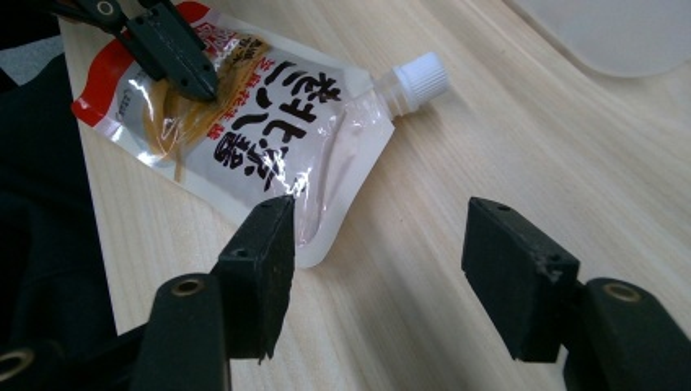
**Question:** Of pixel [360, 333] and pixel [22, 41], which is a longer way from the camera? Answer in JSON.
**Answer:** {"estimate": "pixel [22, 41]"}

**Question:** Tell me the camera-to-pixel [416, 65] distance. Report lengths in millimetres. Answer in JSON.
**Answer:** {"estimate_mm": 148}

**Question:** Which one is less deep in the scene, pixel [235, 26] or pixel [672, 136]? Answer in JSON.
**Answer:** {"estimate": "pixel [672, 136]"}

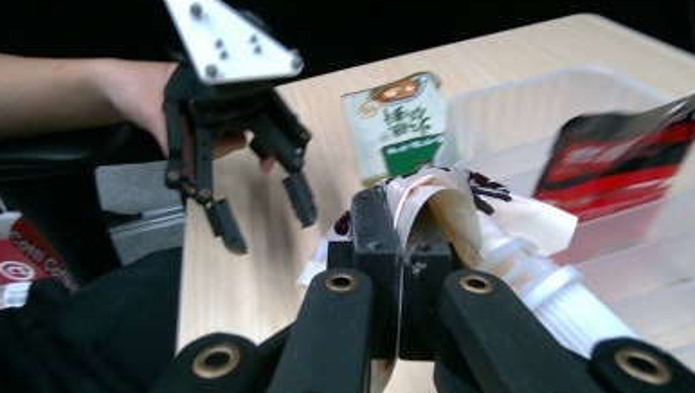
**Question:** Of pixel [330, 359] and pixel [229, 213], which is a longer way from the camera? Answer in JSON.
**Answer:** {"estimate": "pixel [229, 213]"}

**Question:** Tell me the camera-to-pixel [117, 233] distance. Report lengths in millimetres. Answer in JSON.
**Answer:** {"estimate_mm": 1336}

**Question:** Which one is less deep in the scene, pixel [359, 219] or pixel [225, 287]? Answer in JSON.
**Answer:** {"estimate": "pixel [359, 219]"}

